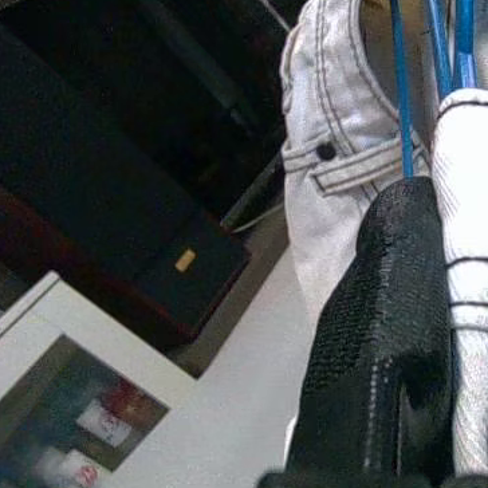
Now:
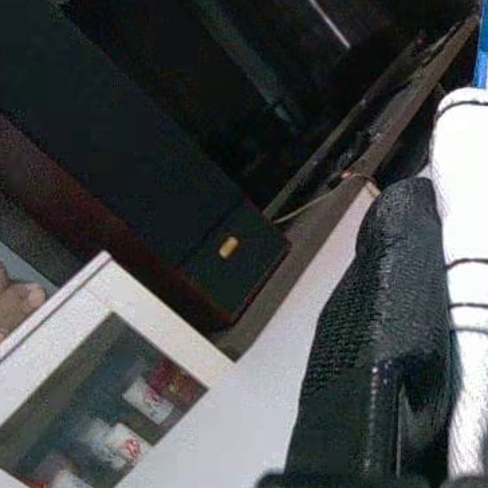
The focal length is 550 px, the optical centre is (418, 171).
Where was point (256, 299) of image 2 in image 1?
[216, 312]
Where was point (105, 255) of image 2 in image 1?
[53, 275]
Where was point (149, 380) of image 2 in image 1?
[104, 402]
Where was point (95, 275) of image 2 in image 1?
[43, 296]
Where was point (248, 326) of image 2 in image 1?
[208, 340]
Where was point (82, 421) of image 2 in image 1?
[32, 450]
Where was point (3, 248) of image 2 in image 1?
out of view
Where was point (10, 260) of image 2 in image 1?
out of view
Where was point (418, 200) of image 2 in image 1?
on the gripper
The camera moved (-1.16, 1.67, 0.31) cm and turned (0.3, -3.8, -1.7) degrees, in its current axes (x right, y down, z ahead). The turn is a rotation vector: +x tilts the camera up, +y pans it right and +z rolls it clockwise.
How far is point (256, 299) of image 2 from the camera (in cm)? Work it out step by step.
In image 1: (216, 312)
Lens distortion: small
With the camera's turn undone = (216, 312) rotated by (-0.3, 3.8, 1.7) degrees = (252, 307)
Disparity in y = 307 − 299 = 8 px, too small to triangulate
Estimated depth ≈ 112.6 cm
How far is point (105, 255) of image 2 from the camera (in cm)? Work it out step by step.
In image 1: (53, 275)
Lens distortion: small
With the camera's turn undone = (53, 275) rotated by (-0.3, 3.8, 1.7) degrees = (100, 264)
Disparity in y = 264 − 255 = 9 px, too small to triangulate
Estimated depth ≈ 92.8 cm
